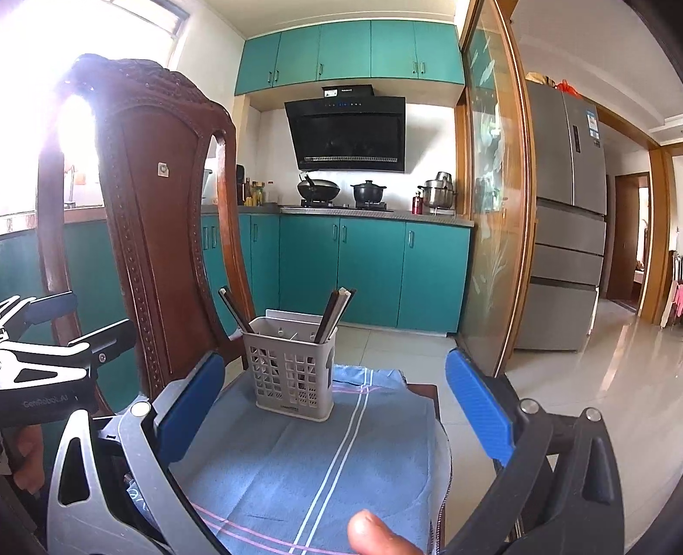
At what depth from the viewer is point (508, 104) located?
807 mm

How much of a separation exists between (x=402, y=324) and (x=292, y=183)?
57.02 inches

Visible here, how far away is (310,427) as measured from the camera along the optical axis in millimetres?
378

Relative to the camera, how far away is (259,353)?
0.386m

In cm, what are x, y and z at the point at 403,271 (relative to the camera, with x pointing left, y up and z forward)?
(-38.8, 3.8, 163.7)

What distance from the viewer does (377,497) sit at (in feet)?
0.791

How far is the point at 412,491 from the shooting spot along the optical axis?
0.808 ft

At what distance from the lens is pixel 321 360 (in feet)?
1.198

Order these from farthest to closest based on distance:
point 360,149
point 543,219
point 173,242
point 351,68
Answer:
point 360,149
point 351,68
point 543,219
point 173,242

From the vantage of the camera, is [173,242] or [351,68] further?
[351,68]

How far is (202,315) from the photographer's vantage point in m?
0.406

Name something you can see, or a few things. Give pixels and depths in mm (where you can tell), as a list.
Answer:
- grey fridge (566,220)
- holder (293,370): 379 mm

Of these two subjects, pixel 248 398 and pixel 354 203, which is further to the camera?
pixel 354 203

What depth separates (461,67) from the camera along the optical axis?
131.1 centimetres

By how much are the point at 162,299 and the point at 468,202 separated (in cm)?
184.9

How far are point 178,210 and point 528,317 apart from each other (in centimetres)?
177.8

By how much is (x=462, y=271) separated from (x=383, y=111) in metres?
1.220

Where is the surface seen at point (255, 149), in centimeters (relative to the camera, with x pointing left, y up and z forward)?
(77.4, 115.6, 213.0)
